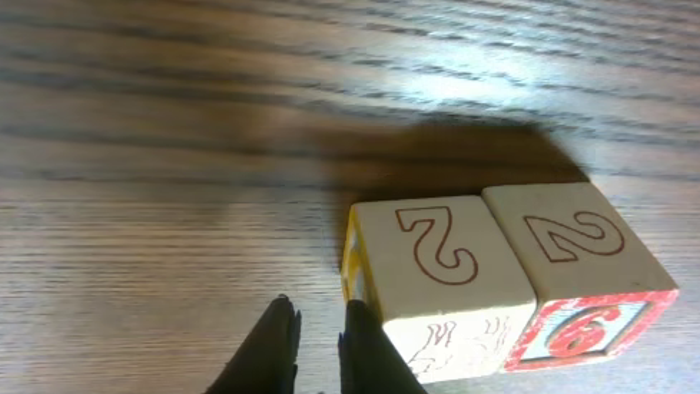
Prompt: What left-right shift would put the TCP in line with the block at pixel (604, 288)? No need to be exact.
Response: 5 centimeters to the right.

